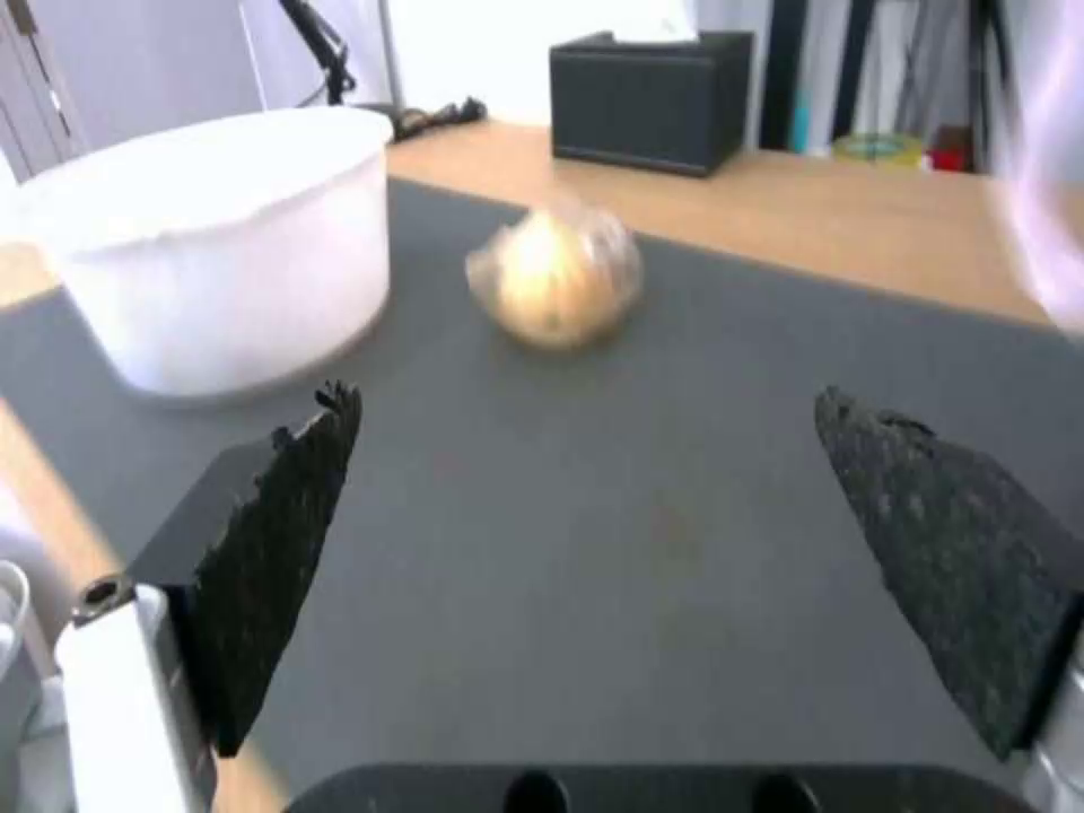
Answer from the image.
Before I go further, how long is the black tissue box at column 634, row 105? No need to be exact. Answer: ~22 centimetres
